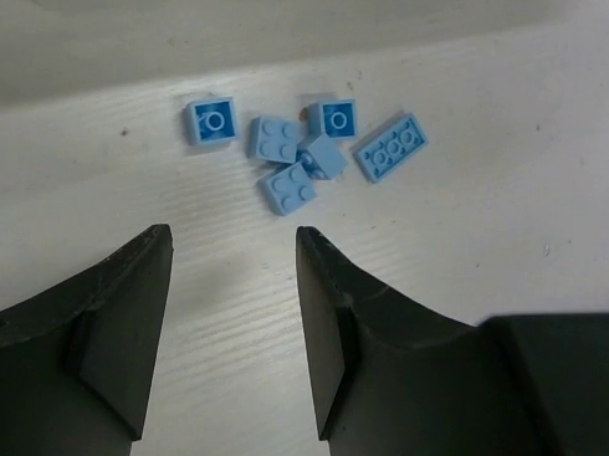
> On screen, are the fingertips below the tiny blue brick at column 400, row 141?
yes
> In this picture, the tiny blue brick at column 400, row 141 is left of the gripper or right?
right
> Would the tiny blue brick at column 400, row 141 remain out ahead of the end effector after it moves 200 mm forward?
no
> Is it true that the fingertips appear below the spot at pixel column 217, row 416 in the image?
no
